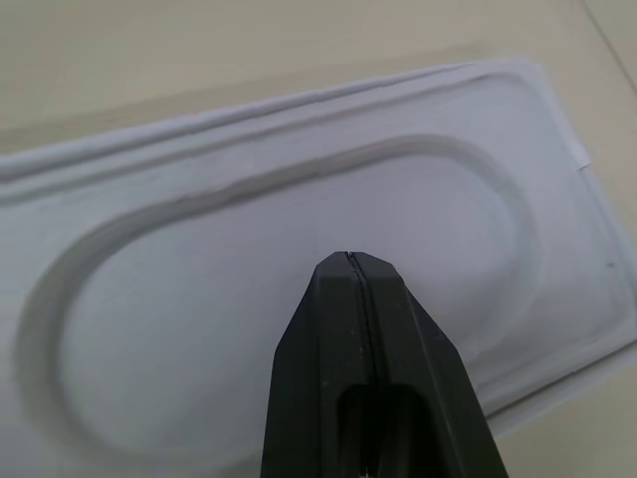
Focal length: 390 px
- What's the distance to the spot at (154,181) from the camera position?
a. 41.9 centimetres
b. 19.3 centimetres
c. 8.9 centimetres
d. 4.1 centimetres
- c.
- Determine the distance from the spot at (154,181) to the spot at (518,98).
a. 6.4 centimetres
b. 11.3 centimetres
c. 2.0 centimetres
d. 3.6 centimetres
- b.
- The spot at (257,187) is how far from the camera?
a. 13.6 centimetres
b. 9.5 centimetres
- b.
- Next, the distance between the spot at (428,189) and the spot at (161,183).
a. 15.9 centimetres
b. 4.7 centimetres
c. 10.6 centimetres
d. 7.0 centimetres
- d.
- Estimate how far from the lens the spot at (428,189) is.
a. 18.0 centimetres
b. 11.0 centimetres
c. 6.7 centimetres
- b.
- Depth of the spot at (518,98) from the viewer?
a. 12.6 centimetres
b. 82.5 centimetres
c. 44.0 centimetres
d. 23.5 centimetres
- a.
- I'd like to know how much farther the spot at (520,186) is than the spot at (49,299) from where the camera is.
a. 1.9 centimetres
b. 0.6 centimetres
c. 3.3 centimetres
d. 1.1 centimetres
- c.
- I want to know how far the spot at (520,186) is from the spot at (49,299).
a. 6.0 centimetres
b. 12.6 centimetres
c. 26.4 centimetres
- b.
